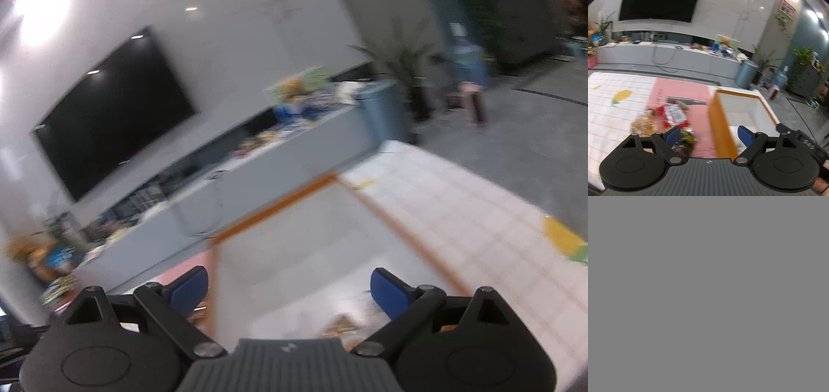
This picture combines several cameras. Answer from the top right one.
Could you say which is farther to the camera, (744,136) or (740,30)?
(740,30)

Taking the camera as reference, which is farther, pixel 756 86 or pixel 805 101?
pixel 805 101

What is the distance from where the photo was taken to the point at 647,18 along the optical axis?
3.483 ft

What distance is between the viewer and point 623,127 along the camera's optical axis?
0.288 meters

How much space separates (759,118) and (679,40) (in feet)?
5.197

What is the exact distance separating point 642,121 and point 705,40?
1.592 meters

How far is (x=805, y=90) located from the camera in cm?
210.9

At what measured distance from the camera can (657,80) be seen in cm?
53.4

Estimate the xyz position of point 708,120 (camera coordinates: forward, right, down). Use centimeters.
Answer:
(42.8, -0.3, 7.5)

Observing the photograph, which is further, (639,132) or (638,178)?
(639,132)

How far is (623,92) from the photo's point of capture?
0.399 meters

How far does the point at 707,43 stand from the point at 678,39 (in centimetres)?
45.2

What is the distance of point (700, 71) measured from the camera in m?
1.581

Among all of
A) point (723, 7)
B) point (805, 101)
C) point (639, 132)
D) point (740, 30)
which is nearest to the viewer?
point (639, 132)

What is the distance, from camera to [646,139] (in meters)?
0.083

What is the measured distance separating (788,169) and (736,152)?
196mm

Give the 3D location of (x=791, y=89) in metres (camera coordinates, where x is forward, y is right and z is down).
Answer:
(2.107, 1.911, -0.257)

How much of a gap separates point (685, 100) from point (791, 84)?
2583 mm

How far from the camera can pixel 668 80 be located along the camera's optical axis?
0.561m

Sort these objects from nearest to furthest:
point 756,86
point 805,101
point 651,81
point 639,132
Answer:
point 639,132, point 651,81, point 756,86, point 805,101

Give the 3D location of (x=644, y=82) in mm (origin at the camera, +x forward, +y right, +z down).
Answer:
(494, -322, -91)

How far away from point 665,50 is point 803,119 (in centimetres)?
254.2

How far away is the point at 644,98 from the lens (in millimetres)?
417
